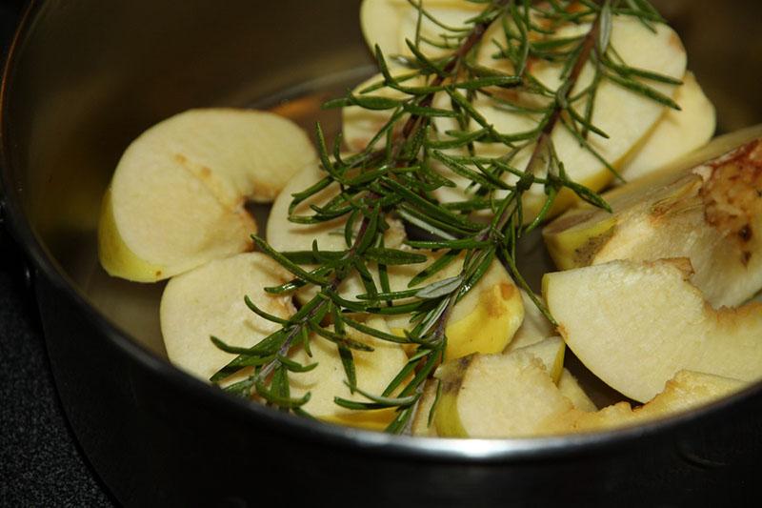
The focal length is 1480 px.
If you stretched a string from the apple wedge near (543, 403) straight to pixel (576, 48), how long would it be?
A. 125.5 centimetres B. 12.9 centimetres C. 27.5 centimetres D. 58.8 centimetres
Answer: B
Camera-to-apple wedge near (543, 403) range?
A. 16.0 centimetres B. 34.9 centimetres
Answer: B
How far back from the lens is pixel (148, 180)?
A. 43.0 centimetres B. 111.6 centimetres C. 69.3 centimetres D. 179.9 centimetres
Answer: A
Tell me the distance between the camera and pixel (652, 39).
A. 30.8 centimetres B. 44.9 centimetres C. 21.2 centimetres
Answer: B
Report the depth value at pixel (88, 73).
A. 199.0 centimetres B. 93.9 centimetres C. 44.3 centimetres D. 20.9 centimetres
Answer: C
